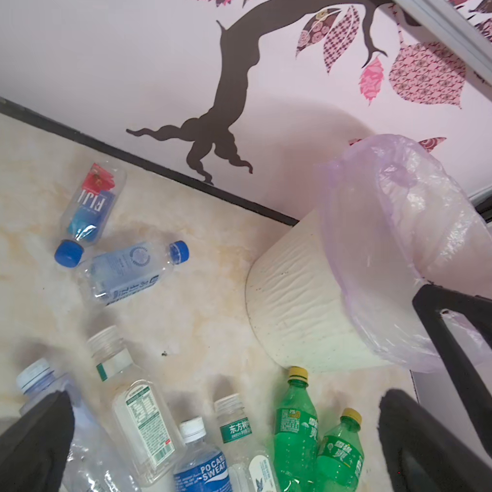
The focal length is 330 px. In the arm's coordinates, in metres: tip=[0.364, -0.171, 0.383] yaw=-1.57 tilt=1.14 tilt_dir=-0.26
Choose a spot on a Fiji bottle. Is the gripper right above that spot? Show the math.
Fiji bottle: at (92, 210)
Going straight down, the gripper lands at: (54, 454)
Offset right in the image ≈ -0.028 m (as if seen from straight overhead; perspective puts the point's pixel right of the landing spot)
Offset up in the image ≈ 0.260 m
Image right, in the arm's axes = (cos(yaw), sin(yaw)) = (cos(-1.57), sin(-1.57)) = (0.001, -1.000)
Image up, in the arm's axes = (-sin(yaw), cos(yaw)) = (1.000, 0.001)
Move = offset right × image right + offset up × image up = -0.028 × (0.001, -1.000) + 0.260 × (1.000, 0.001) = (0.260, 0.028) m
New position = tip + move = (0.364, -0.171) + (0.260, 0.028) = (0.624, -0.143) m
Distance to move = √(0.260² + 0.028²) = 0.262 m
Lined up (within 0.02 m)? 0.262 ≥ 0.02, so no
